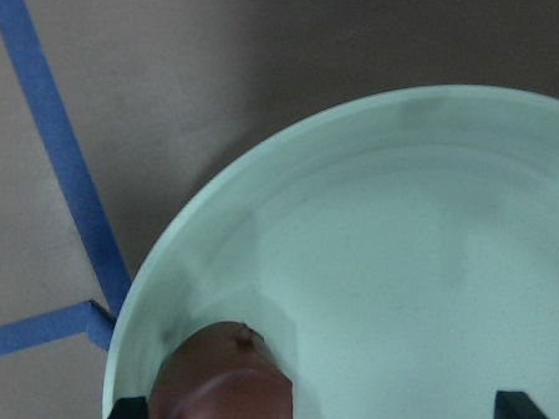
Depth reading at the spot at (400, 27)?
0.178 metres or so.
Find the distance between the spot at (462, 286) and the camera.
The depth is 0.195 metres.
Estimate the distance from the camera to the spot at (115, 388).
It's about 0.167 metres away.
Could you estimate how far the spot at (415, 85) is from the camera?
The camera is 0.181 metres from the spot at (415, 85).
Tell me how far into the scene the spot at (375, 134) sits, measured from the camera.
Close to 0.171 metres.
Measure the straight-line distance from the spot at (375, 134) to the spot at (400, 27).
That's roughly 0.036 metres.
